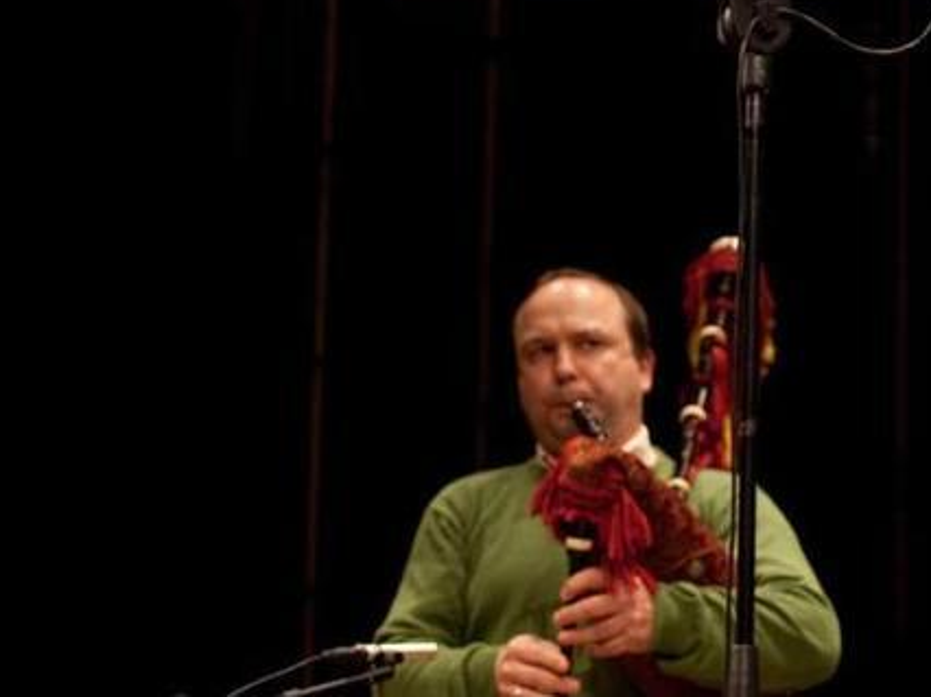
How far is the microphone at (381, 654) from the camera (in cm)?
556.2
